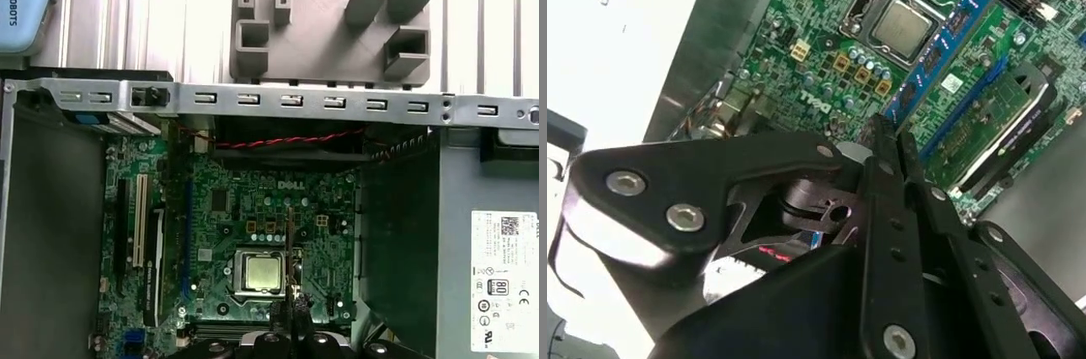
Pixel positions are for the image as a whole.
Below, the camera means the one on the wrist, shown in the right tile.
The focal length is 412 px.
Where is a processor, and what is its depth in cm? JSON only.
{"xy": [902, 24], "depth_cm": 28.6}
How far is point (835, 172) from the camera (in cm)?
11.8
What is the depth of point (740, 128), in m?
0.291
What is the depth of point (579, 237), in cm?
7.2
